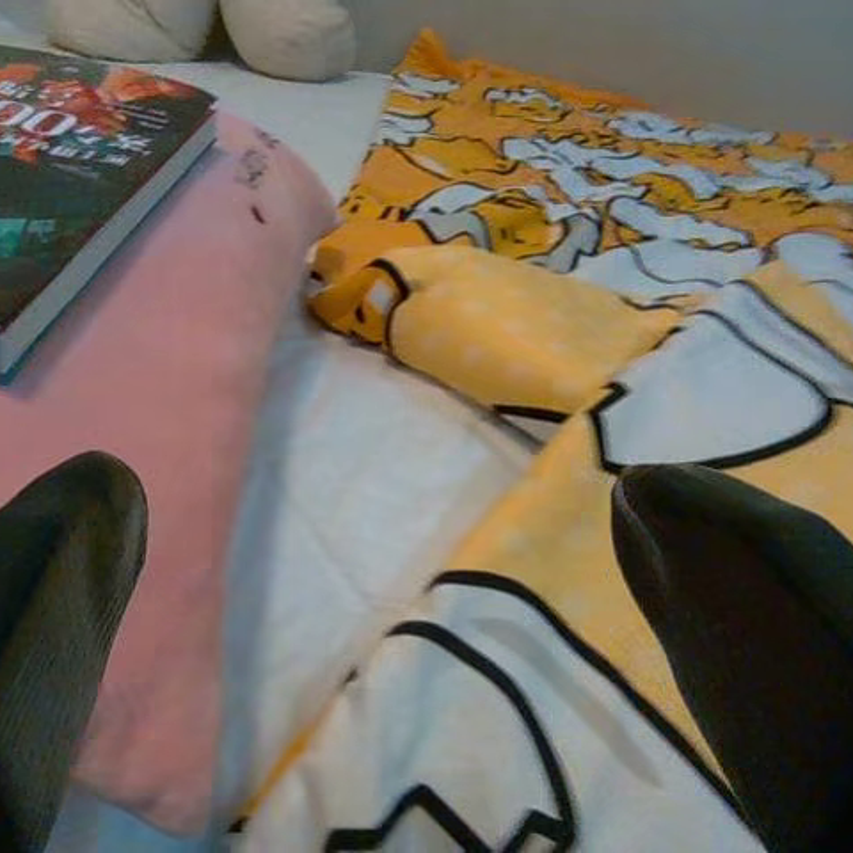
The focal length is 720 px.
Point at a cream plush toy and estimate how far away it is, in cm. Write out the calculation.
Location: (299, 39)
Opposite edges: (52, 39), (354, 39)
Size in the image = 354 − 52 = 302 px
Real size ≈ 43.6 cm
Depth = focal length × real size / size in the image = 720 × 43.6 / 302 = 103.9 cm
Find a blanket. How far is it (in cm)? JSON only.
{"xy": [654, 285], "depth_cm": 52.3}
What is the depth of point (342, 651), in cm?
26.5
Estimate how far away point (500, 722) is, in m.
0.225
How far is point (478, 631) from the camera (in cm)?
24.2
